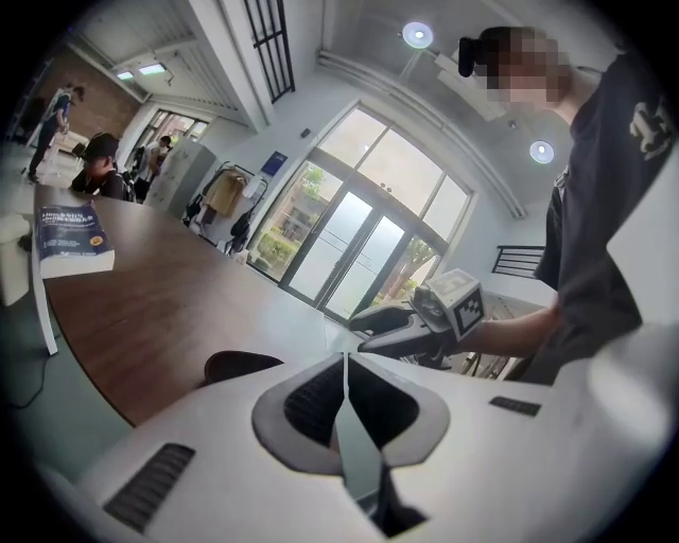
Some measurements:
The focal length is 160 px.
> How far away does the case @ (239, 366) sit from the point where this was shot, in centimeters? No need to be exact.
25 cm
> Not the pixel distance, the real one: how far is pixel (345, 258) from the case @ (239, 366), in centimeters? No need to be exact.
285 cm
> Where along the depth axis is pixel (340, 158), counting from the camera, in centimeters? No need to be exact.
285 cm
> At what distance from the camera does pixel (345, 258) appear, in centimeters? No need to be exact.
305 cm
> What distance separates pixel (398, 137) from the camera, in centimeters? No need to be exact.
291 cm
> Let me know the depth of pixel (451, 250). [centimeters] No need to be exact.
308 cm
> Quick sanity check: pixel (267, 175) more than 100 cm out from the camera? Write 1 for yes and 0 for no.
1
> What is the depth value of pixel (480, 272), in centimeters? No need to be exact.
310 cm
